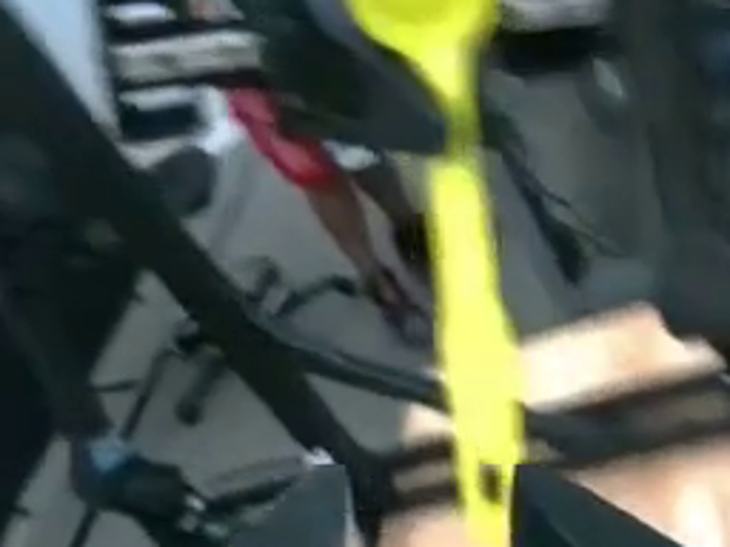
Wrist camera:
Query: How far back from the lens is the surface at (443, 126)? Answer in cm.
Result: Roughly 24.9 centimetres
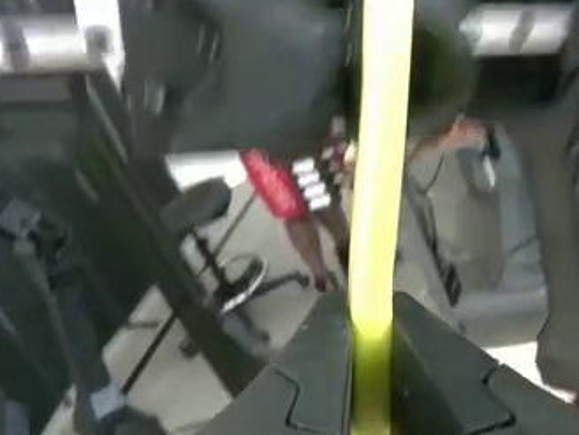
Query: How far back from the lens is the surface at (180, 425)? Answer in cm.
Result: Roughly 239.9 centimetres
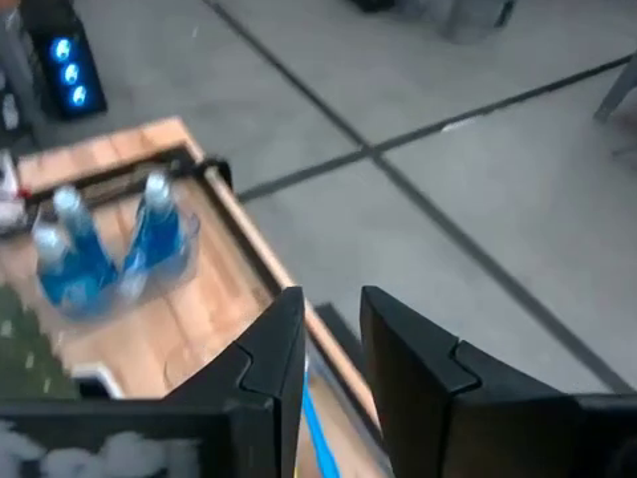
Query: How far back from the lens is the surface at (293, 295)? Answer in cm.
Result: Roughly 10.0 centimetres
